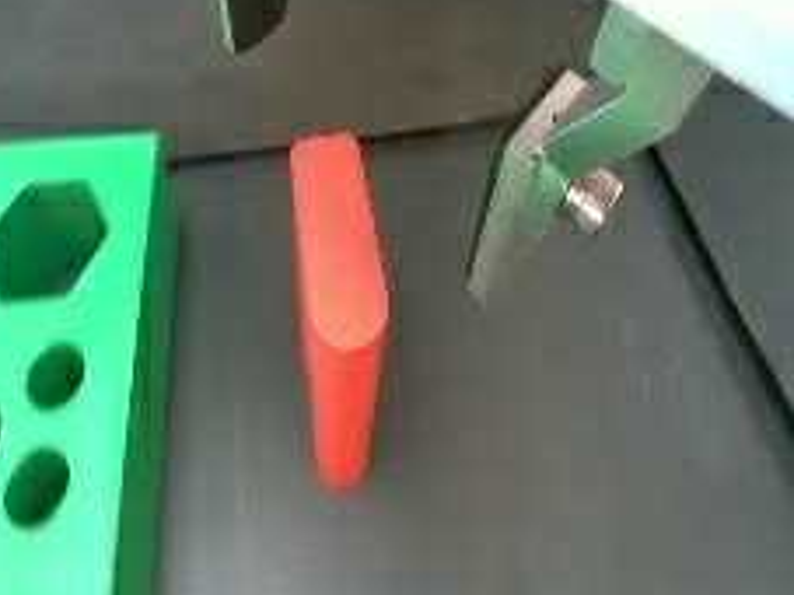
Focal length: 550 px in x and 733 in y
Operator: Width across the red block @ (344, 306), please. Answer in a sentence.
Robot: The width of the red block @ (344, 306) is 2.5cm.
